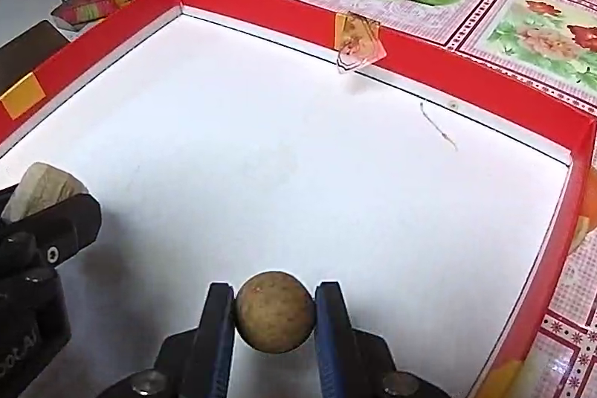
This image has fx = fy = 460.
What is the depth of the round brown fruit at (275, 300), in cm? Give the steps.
Real size ≈ 2.0 cm
Edge pixels: (275, 271), (275, 354)
Size in pixels = 354 - 271 = 83 px
Depth = focal length × real size / size in pixels = 460 × 2.0 / 83 = 11.1 cm
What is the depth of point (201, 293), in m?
0.140
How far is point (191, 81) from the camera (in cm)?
21.0
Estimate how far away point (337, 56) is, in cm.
19.7
